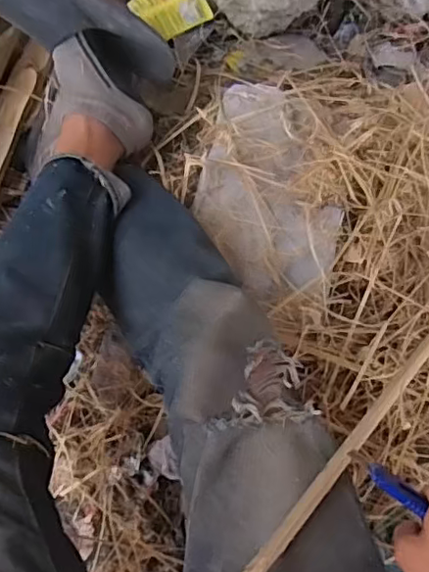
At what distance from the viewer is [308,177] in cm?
76.1

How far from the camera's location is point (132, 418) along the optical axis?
69.2 centimetres

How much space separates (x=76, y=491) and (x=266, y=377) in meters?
0.334

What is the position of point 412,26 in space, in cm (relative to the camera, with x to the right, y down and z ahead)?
(35.0, -45.6, 100.6)

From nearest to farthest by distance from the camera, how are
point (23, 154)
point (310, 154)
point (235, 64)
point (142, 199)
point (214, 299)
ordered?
1. point (214, 299)
2. point (142, 199)
3. point (310, 154)
4. point (23, 154)
5. point (235, 64)

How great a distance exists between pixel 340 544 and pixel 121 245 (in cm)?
40.6

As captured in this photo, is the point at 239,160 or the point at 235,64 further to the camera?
the point at 235,64

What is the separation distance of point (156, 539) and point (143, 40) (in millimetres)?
629

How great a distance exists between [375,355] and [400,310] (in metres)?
0.076

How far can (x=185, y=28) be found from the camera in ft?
3.322

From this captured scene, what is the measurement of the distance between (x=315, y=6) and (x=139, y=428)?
76.0cm

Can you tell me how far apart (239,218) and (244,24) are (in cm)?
45.7

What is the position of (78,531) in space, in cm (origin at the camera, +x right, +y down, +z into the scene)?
(-16.1, 29.2, 68.5)

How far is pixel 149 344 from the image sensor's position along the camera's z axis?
583 millimetres

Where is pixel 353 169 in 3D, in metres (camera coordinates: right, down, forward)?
(0.182, -0.152, 0.748)

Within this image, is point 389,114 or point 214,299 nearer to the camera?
point 214,299

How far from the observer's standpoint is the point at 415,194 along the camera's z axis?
754mm

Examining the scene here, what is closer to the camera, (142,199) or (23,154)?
(142,199)

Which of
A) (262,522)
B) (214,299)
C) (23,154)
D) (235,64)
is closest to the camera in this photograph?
(262,522)

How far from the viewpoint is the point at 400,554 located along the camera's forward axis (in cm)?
38.7

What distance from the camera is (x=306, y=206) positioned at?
74.0 cm

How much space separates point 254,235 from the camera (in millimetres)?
743

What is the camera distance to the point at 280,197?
29.66 inches
